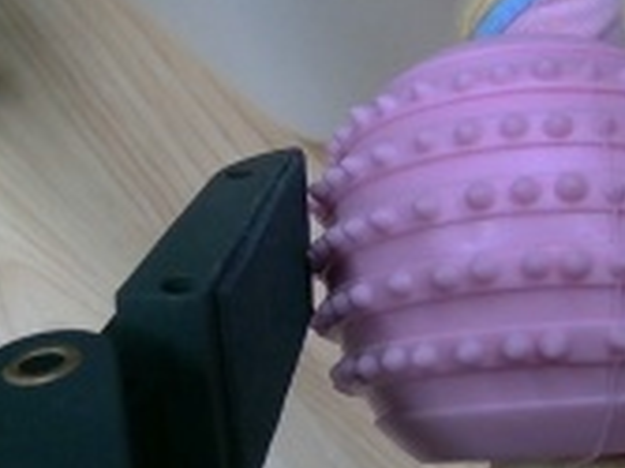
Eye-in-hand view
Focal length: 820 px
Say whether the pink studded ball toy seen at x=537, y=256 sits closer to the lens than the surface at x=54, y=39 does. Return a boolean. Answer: True
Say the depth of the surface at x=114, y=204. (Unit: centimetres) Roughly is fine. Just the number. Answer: 29
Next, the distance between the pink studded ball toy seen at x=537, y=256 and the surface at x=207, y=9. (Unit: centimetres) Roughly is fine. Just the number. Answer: 17
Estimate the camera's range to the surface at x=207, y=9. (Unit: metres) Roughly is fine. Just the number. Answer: 0.22
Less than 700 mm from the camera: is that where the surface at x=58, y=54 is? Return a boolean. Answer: True
